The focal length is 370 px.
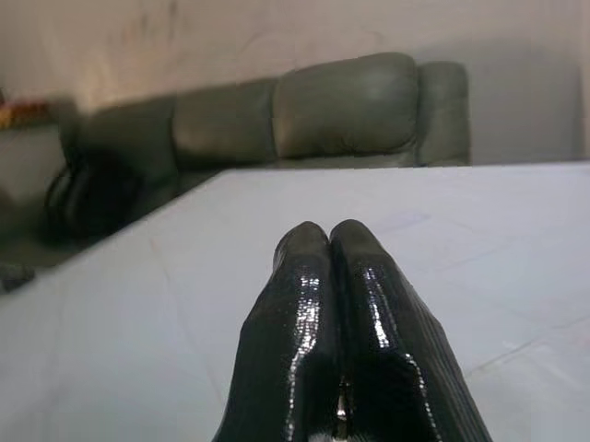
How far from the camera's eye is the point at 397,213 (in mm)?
486

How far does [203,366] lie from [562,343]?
24.7 cm

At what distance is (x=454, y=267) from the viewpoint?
34.9 cm

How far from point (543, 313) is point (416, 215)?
21.2cm

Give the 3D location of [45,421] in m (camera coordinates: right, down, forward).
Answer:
(-0.165, 0.137, 0.247)

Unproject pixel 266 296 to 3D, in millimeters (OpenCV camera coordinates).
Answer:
(-5, 15, 68)

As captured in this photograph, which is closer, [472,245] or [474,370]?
[474,370]

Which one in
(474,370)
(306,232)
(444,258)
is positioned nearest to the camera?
(306,232)

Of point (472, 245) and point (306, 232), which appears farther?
point (472, 245)

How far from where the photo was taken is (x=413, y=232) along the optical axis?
1.402ft

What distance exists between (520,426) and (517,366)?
4.5 cm

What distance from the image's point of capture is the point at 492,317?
0.913ft

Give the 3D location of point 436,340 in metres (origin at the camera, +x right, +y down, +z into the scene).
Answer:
(0.024, 0.021, 0.063)

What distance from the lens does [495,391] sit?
0.22 meters

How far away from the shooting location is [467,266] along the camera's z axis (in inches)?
13.62

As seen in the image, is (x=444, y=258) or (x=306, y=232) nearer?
(x=306, y=232)

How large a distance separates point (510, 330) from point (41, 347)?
1.247ft

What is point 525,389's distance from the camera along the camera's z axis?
0.22 meters

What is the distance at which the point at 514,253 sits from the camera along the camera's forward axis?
356mm

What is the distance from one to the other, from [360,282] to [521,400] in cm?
20.9

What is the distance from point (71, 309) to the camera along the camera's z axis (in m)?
0.38

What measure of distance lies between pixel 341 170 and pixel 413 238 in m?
0.47

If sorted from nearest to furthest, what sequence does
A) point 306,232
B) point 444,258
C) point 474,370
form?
point 306,232, point 474,370, point 444,258
